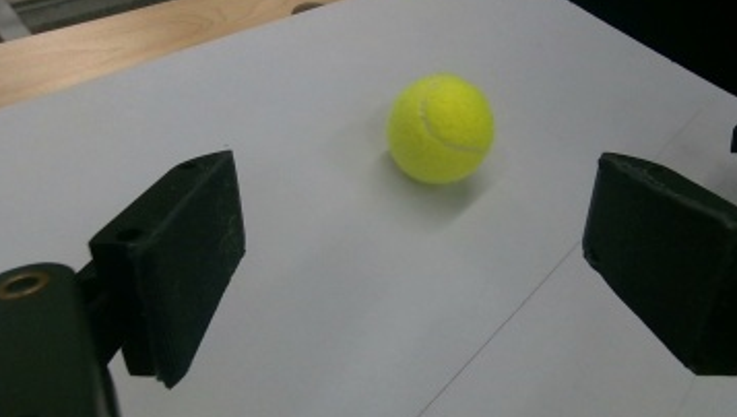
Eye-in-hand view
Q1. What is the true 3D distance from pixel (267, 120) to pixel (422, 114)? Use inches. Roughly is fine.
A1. 5 inches.

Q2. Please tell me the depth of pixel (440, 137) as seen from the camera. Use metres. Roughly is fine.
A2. 0.25 metres.

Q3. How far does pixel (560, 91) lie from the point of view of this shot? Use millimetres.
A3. 387 millimetres.

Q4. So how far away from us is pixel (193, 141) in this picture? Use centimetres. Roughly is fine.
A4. 29 centimetres.

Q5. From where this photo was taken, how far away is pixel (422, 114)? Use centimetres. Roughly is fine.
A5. 25 centimetres.

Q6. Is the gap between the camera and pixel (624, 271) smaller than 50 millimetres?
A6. No.

